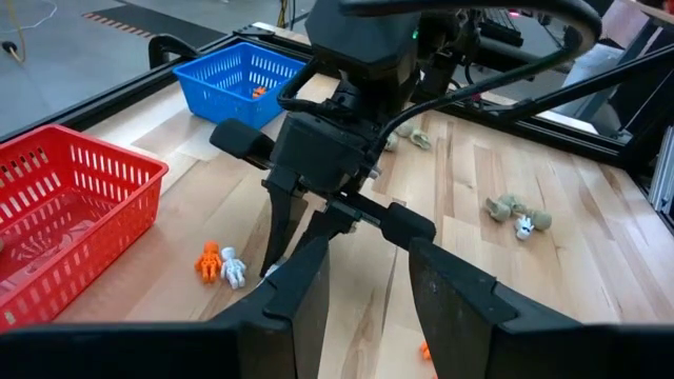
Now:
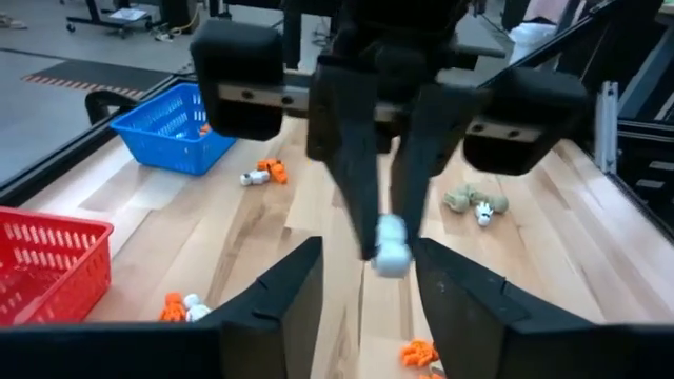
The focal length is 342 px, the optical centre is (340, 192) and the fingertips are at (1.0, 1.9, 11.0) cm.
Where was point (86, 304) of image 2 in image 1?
[131, 237]
